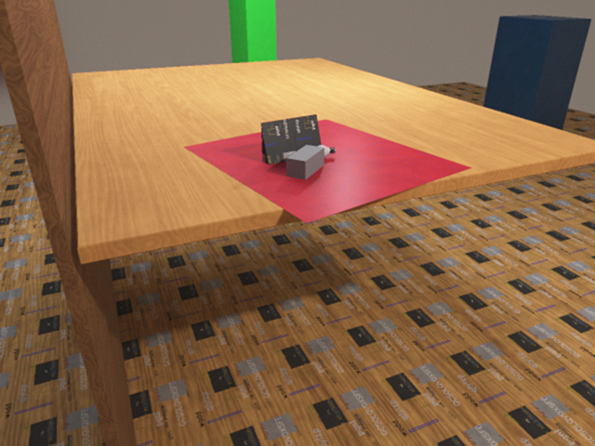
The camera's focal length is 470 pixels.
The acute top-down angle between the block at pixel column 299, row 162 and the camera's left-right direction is 64°.
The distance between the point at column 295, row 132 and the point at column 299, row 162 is 14 cm.
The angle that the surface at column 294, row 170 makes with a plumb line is 0°.
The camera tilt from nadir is 63°.
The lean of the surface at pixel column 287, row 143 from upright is 19°.
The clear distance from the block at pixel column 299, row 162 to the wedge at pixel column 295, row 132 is 3 cm.
